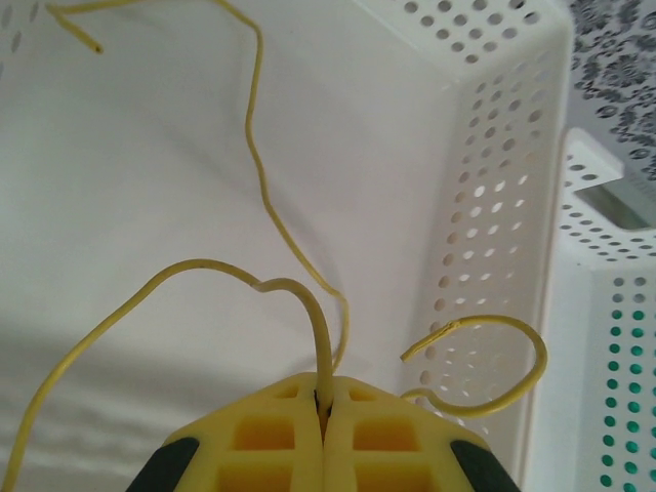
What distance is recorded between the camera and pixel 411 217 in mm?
264

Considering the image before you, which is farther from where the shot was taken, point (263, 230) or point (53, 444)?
point (263, 230)

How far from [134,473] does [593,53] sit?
40.1 centimetres

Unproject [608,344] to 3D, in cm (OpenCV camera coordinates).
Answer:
(24.7, 8.2, 34.3)

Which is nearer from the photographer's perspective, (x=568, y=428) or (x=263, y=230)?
(x=263, y=230)

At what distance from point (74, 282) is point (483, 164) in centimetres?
23.7

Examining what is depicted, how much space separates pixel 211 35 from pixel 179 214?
98 mm

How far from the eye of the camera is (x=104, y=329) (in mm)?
172

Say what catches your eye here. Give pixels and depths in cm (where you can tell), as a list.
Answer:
- thin yellow wire [261, 174]
- white perforated basket [492, 205]: 24.0 cm

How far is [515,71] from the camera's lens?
264 mm

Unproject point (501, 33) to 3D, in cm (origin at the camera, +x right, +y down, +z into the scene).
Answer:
(11.7, -14.1, 26.0)

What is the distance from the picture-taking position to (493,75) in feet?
0.92

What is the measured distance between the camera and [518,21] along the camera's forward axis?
24.9 cm

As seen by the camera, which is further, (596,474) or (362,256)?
(596,474)

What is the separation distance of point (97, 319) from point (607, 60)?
38.3cm

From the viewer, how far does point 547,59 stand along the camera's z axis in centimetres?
24.6

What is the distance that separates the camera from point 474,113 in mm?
283

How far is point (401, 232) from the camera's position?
0.26m
